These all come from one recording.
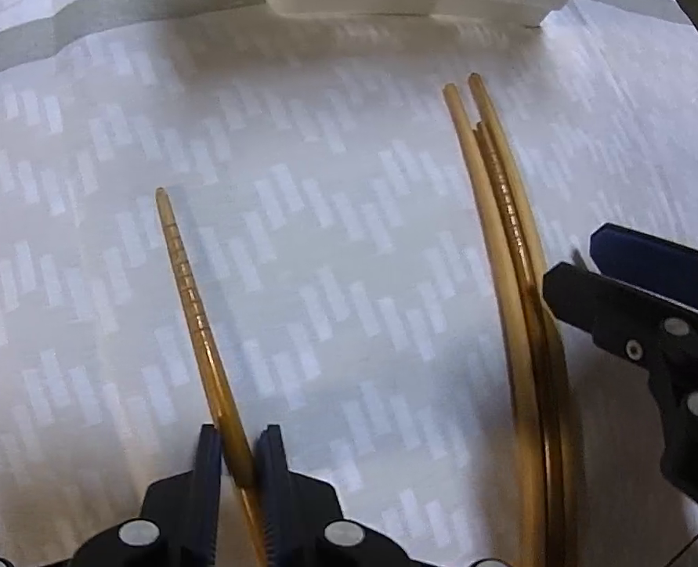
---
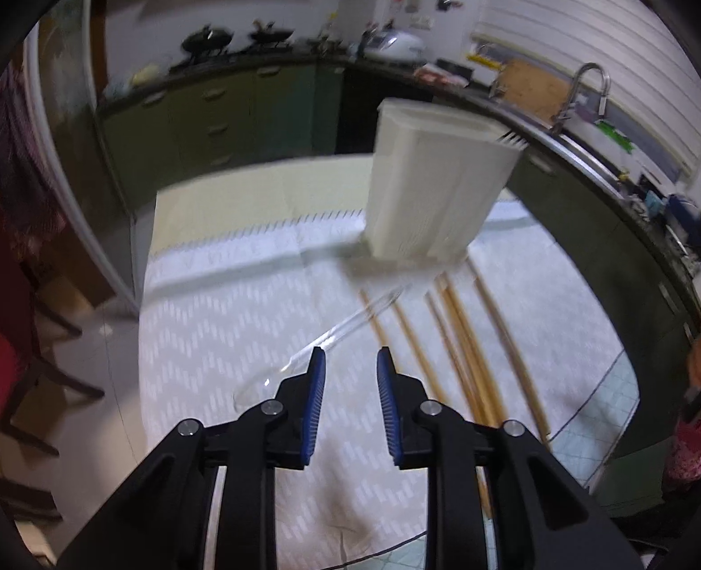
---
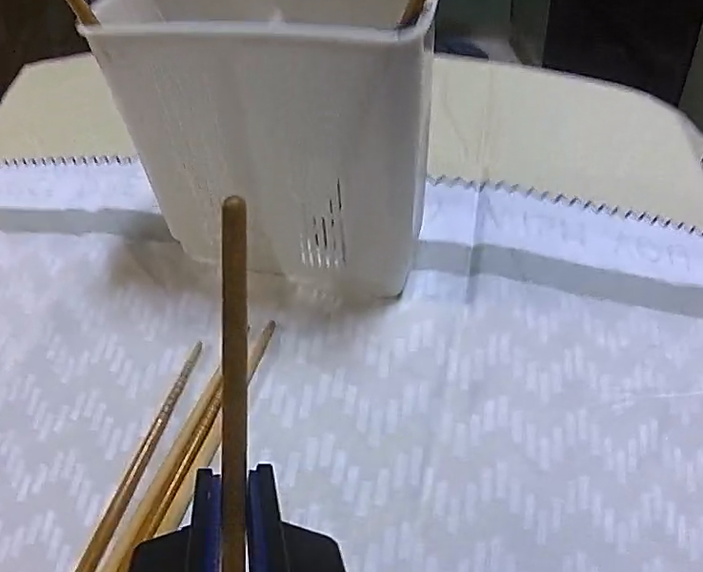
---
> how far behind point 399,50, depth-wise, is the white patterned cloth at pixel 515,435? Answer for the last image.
Estimated 7.6 centimeters.
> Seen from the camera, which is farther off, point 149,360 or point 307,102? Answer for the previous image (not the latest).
The more distant is point 307,102.
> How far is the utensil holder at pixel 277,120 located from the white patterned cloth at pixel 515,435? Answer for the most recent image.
17.6 centimeters
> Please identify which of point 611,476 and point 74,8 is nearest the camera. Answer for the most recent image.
The closer one is point 74,8.
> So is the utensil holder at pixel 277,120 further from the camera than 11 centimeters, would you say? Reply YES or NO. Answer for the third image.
YES.
